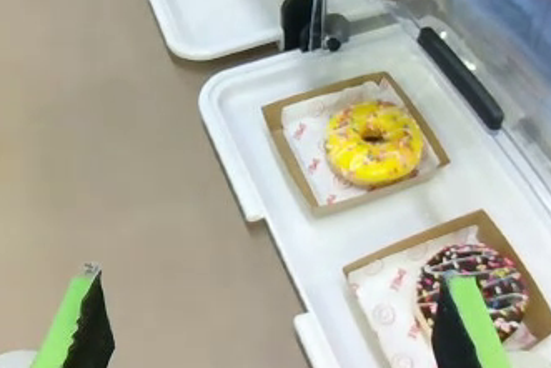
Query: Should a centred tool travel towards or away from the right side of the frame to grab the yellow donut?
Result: towards
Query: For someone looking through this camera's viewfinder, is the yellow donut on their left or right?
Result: right
